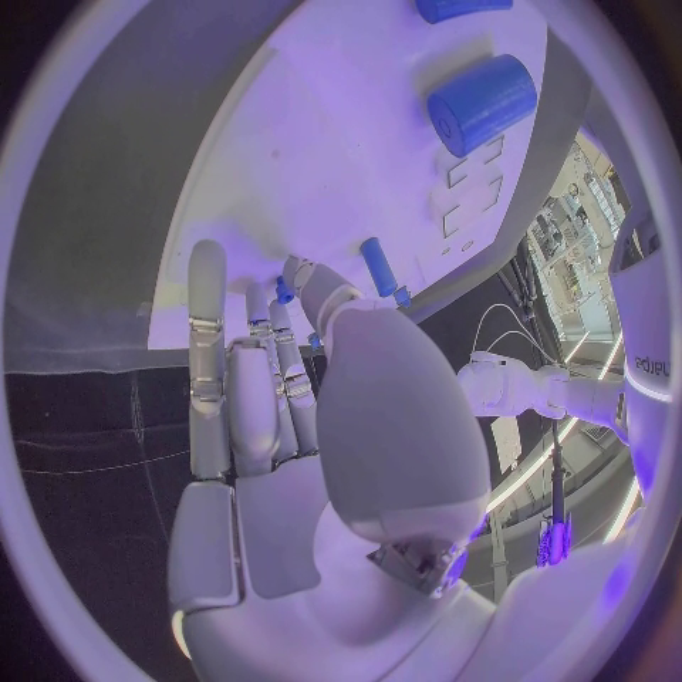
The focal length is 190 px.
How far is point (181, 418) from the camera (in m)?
0.538
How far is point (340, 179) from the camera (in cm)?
10.1
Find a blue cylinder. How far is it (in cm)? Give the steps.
Pixel: (370, 249)
Endpoints: (368, 241), (390, 294)
Size in the image = sqrt((390 - 368)^2 + (294 - 241)^2) = 57 px
Real size: about 4.0 cm
Depth = focal length * real size / size in the image = 190 * 4.0 / 57 = 13.3 cm
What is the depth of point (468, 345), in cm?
64.3
